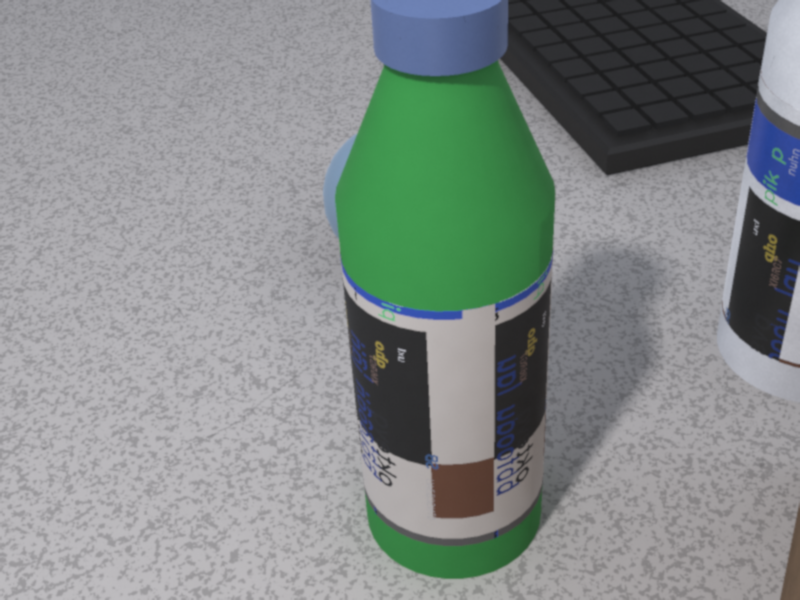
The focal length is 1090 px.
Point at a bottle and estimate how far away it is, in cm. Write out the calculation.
Location: (447, 292)
Opposite edges: (344, 289), (551, 289)
Apparent size = 551 - 344 = 207 px
Real size ~ 5.2 cm
Depth = focal length * real size / apparent size = 1090 * 5.2 / 207 = 27.4 cm
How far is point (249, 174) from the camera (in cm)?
50.5
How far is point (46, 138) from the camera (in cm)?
54.2
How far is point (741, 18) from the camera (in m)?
0.58
